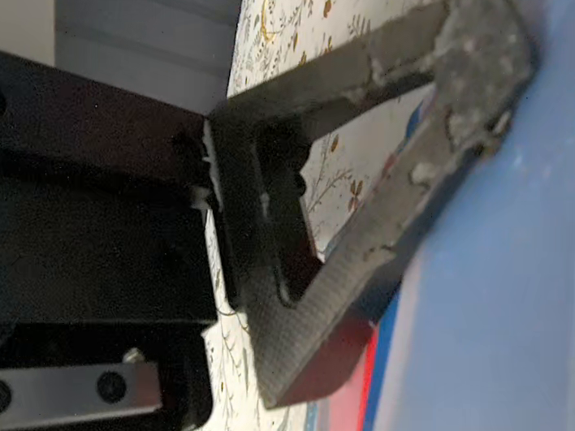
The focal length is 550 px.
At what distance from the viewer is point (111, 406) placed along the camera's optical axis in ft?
0.357

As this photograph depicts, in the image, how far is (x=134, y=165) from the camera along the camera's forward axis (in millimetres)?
118

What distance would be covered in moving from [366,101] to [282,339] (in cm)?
4.4

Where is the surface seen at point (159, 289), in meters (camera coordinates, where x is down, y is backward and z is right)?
(0.014, -0.117, -0.026)

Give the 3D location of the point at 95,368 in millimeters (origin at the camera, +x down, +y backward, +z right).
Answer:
(28, -110, -36)

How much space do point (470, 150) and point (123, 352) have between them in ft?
0.270

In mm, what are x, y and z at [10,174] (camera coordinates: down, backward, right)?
(-7, -108, -50)

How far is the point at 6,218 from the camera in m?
0.105

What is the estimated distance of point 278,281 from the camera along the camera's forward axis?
0.109 m

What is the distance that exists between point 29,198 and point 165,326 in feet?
0.116

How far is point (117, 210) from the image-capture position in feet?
0.392

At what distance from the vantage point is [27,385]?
3.99 inches

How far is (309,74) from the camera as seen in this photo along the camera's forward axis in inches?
4.22

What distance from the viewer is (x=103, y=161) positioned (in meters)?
0.114

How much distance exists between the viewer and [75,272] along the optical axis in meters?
0.108
